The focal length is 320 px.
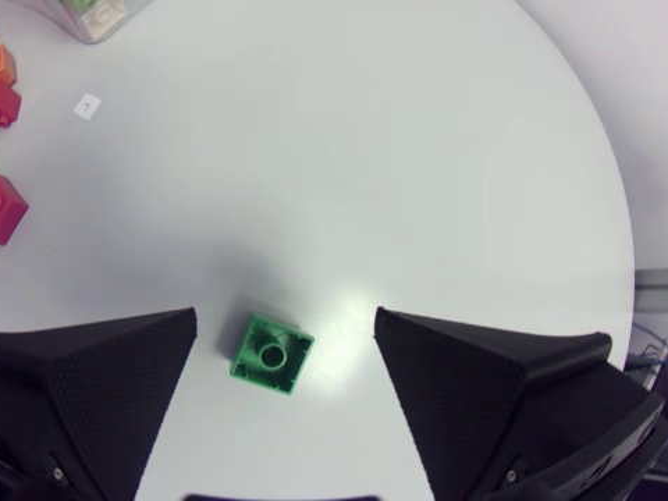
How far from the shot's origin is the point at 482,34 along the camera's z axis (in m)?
0.242

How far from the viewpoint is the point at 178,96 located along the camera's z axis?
152 millimetres

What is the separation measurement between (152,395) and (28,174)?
0.545ft

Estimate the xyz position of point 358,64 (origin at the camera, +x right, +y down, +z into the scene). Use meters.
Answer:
(0.020, -0.126, 0.191)

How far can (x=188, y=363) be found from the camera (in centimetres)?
14.8

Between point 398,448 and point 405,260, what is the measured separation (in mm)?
130

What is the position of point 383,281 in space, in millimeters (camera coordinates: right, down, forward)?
(29, 19, 186)

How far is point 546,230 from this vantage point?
0.244m

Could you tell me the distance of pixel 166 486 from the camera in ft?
0.446

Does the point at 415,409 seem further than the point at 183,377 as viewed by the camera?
No

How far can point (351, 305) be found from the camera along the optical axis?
0.179m

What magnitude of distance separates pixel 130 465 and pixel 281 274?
124 mm

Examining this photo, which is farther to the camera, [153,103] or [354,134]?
[354,134]

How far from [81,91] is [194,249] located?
0.131 meters

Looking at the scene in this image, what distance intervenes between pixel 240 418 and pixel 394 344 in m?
0.113

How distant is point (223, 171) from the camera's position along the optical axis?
160mm

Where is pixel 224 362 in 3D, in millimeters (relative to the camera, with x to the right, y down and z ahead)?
(-57, 61, 155)

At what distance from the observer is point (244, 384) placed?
157 mm

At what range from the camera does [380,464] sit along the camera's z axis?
181mm

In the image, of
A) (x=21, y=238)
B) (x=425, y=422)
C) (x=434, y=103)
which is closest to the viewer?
(x=425, y=422)

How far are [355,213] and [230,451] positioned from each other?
0.159m

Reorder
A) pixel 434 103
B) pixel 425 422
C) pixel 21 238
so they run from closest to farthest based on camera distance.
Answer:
pixel 425 422
pixel 21 238
pixel 434 103

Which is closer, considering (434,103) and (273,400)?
(273,400)
